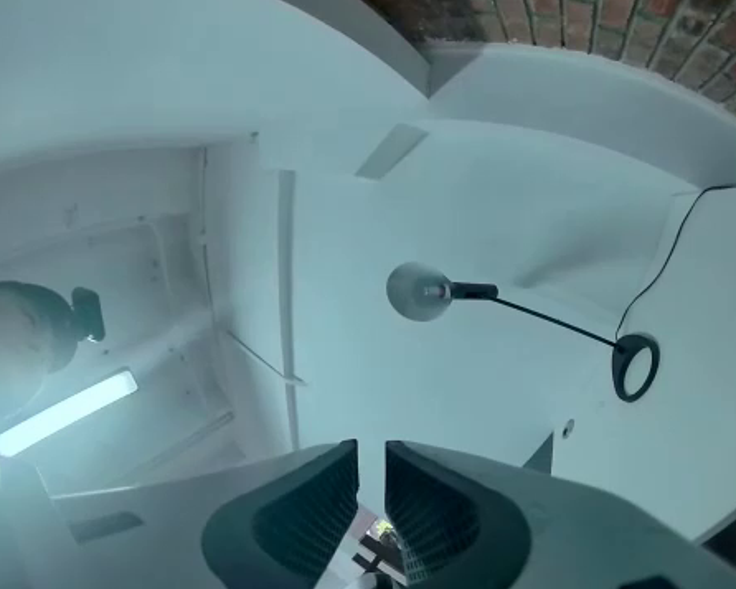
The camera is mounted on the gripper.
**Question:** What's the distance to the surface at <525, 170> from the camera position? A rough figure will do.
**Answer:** Looks like 53 cm.

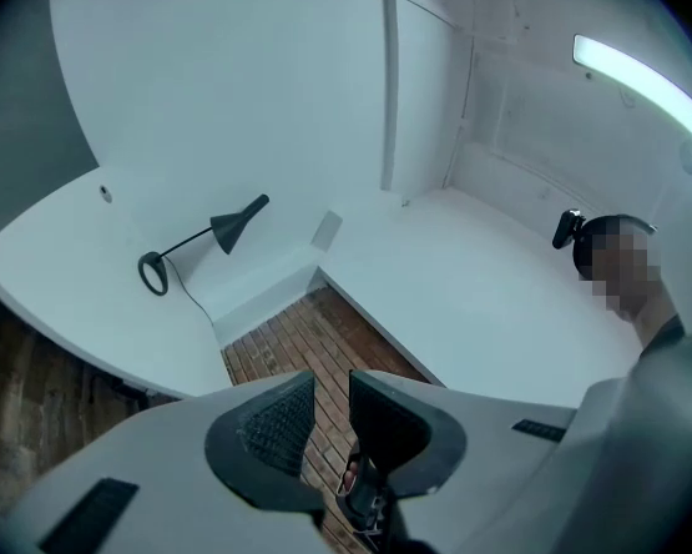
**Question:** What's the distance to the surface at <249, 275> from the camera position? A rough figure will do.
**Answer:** Looks like 90 cm.

